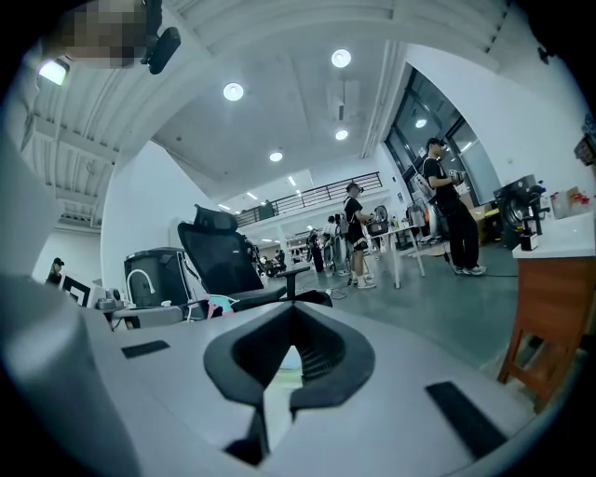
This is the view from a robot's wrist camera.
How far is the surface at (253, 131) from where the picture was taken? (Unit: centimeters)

421.4 centimeters

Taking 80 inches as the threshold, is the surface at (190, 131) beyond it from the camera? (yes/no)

yes

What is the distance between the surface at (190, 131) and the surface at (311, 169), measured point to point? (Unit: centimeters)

499.3 centimeters

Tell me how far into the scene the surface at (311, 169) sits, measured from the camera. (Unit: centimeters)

601.6 centimeters

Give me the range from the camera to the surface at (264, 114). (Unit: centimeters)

365.0 centimeters

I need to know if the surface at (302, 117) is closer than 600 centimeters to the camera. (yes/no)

yes

